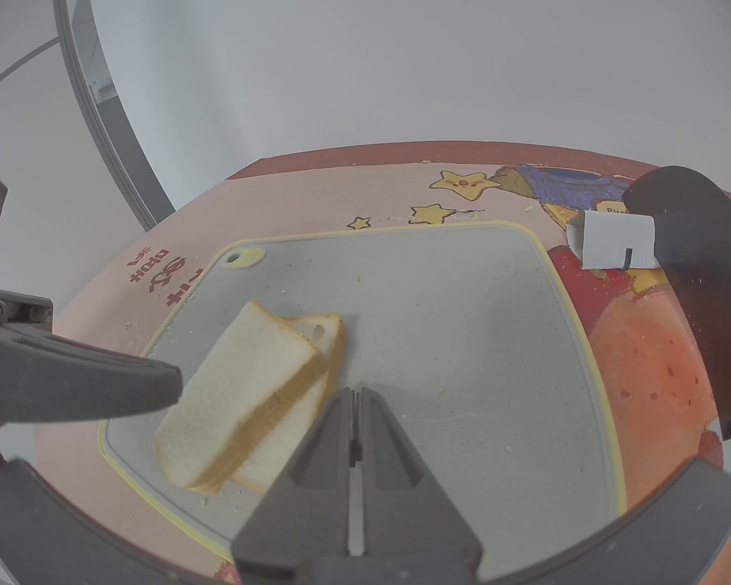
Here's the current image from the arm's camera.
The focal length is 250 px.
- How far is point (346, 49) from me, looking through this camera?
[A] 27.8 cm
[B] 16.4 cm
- [A] 27.8 cm
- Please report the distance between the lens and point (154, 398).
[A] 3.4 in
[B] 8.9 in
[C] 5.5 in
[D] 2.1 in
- [D] 2.1 in
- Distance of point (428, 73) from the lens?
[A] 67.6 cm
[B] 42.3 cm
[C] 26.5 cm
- [C] 26.5 cm
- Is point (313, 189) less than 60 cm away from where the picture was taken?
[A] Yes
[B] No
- [A] Yes
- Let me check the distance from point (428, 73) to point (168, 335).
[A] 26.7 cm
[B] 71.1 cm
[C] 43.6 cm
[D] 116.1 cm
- [C] 43.6 cm
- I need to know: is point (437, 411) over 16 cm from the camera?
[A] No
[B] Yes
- [A] No
